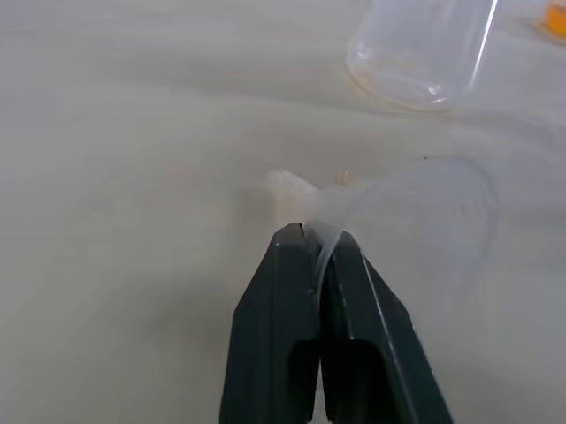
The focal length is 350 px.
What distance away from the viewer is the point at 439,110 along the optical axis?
0.20m

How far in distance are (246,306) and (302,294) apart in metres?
0.01

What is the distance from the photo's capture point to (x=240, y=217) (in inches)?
4.59

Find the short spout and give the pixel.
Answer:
(288, 186)

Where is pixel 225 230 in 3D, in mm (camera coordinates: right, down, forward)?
(-18, 6, 112)

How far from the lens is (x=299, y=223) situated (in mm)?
87

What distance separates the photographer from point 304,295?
0.203ft

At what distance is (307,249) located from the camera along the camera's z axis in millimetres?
73

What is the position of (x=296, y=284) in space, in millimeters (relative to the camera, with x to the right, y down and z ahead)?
(2, 13, 64)

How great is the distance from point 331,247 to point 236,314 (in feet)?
0.08

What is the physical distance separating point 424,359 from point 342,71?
189 mm

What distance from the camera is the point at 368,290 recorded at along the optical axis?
0.07 m

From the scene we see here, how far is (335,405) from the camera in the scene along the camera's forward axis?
0.07 metres

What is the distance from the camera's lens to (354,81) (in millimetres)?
208
